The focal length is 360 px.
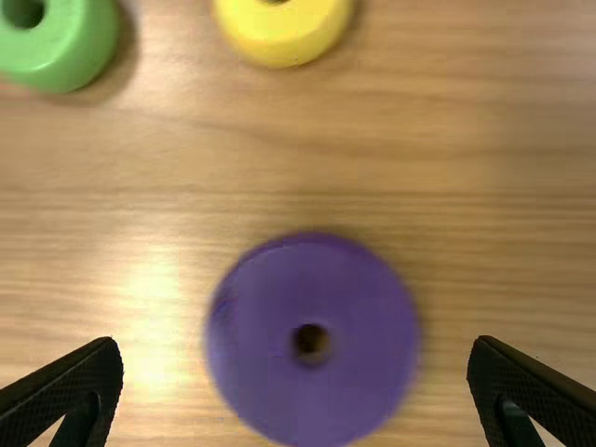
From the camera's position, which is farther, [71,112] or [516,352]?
[71,112]

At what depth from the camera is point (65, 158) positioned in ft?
0.496

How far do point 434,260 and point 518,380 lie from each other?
0.229ft

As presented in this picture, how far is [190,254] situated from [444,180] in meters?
0.105

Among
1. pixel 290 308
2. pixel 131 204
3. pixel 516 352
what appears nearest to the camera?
pixel 516 352

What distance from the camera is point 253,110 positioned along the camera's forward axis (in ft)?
0.472

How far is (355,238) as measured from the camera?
0.142m

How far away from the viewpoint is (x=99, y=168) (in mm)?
150

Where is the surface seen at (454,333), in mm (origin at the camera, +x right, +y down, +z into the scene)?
(63, 42, 140)

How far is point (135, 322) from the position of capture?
5.94 inches

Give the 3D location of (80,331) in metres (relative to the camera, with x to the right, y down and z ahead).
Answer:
(-0.090, 0.045, 0.153)

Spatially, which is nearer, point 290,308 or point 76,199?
point 290,308

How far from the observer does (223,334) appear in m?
0.126

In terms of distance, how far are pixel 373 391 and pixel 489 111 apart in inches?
4.41

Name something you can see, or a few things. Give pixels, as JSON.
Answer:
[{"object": "purple ring", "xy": [271, 345]}]

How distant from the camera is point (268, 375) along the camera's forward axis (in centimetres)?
12.4

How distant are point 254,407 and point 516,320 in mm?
104

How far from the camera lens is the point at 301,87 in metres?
0.142
